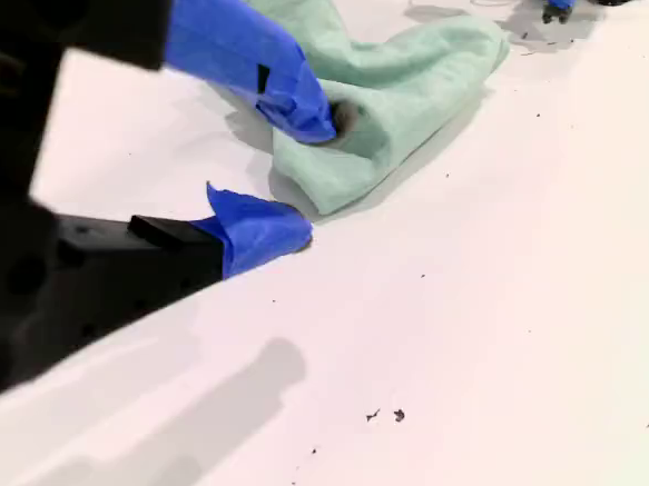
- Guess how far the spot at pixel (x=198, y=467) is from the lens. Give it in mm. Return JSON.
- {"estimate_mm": 77}
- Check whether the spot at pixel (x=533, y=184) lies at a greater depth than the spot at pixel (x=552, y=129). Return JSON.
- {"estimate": false}
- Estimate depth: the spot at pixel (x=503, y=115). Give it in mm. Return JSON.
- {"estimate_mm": 154}
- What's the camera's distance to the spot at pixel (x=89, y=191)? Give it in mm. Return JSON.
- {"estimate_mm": 138}
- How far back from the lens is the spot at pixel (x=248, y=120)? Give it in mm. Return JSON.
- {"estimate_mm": 163}
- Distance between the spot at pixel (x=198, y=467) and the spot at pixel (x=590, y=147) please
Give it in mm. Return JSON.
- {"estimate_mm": 140}
